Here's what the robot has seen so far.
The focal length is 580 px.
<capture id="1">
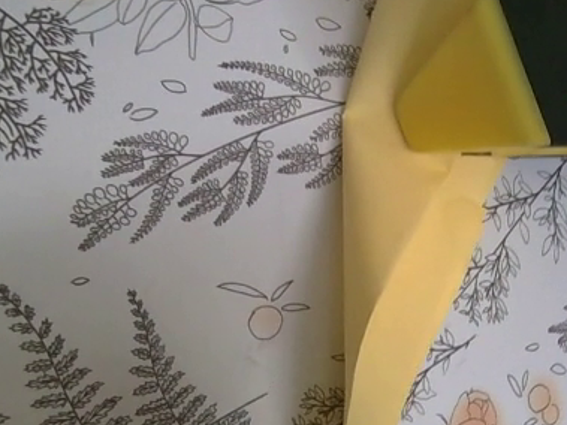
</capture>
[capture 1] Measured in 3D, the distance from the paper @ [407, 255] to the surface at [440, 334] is 2.6 centimeters.
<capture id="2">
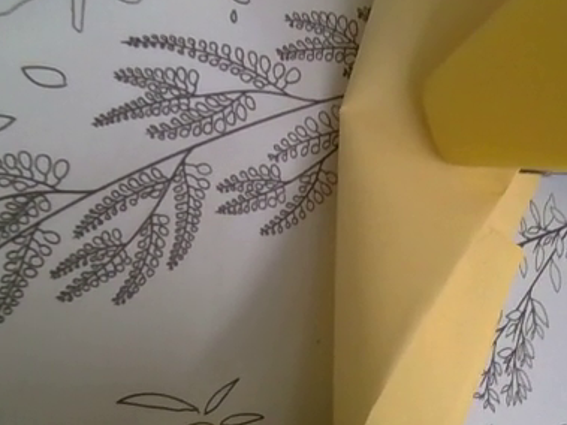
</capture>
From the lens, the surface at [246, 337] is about 9.4 centimeters away.
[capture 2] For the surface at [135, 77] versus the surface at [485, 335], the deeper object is the surface at [485, 335].
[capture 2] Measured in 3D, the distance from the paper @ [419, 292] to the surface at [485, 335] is 2.5 centimeters.
